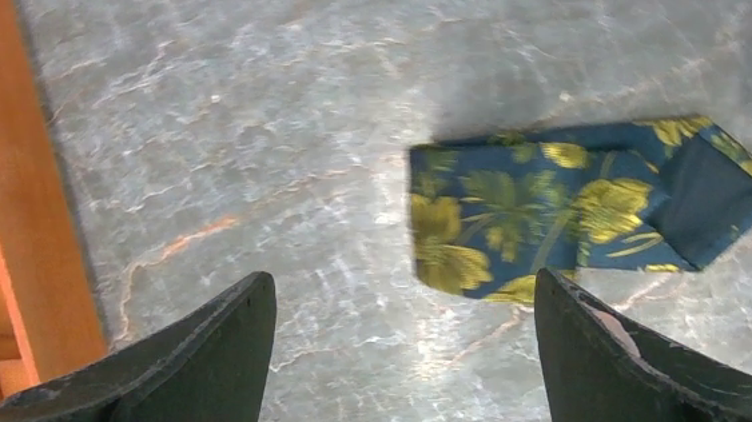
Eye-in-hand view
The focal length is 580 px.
How far left or right should I steer the arm to line up with the floral cloth @ (564, 198)? Round it. Don't use digits.
=> Right six centimetres.
Forward gap along the gripper's axis between gripper tips and the floral cloth @ (564, 198)? Round it. Don't use digits.
=> Five centimetres.
